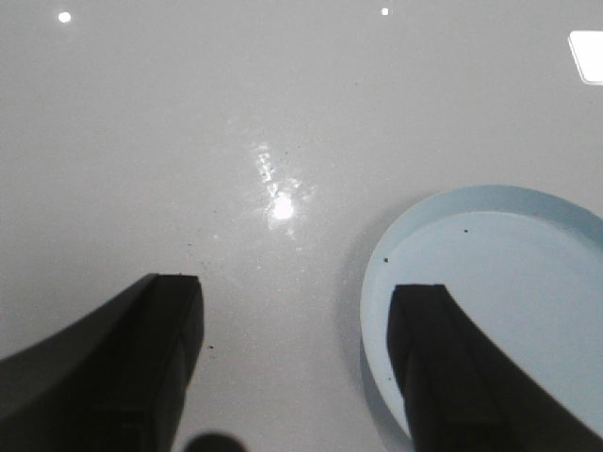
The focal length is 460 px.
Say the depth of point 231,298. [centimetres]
About 29.3 centimetres
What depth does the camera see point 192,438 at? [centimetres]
About 25.4 centimetres
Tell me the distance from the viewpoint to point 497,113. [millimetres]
About 371 millimetres
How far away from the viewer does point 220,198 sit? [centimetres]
About 33.0 centimetres
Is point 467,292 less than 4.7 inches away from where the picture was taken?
No
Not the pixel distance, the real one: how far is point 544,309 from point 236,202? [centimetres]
About 21.1 centimetres
